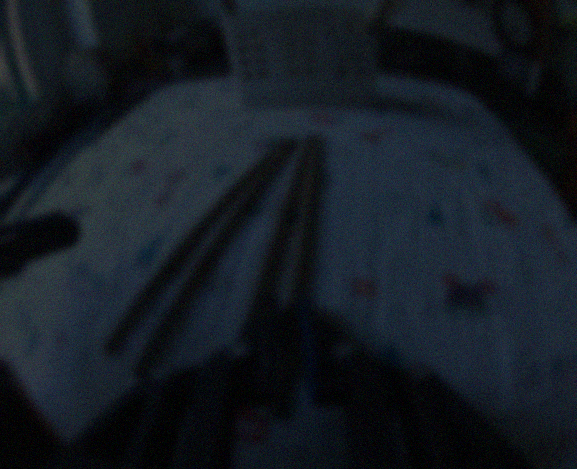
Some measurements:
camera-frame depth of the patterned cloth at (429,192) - 18 cm
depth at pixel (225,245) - 16 cm
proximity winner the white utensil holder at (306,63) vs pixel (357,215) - pixel (357,215)
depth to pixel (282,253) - 15 cm
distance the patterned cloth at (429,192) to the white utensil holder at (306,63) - 21 cm
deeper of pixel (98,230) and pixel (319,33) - pixel (319,33)
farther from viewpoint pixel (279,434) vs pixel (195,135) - pixel (195,135)
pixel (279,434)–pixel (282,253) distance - 10 cm
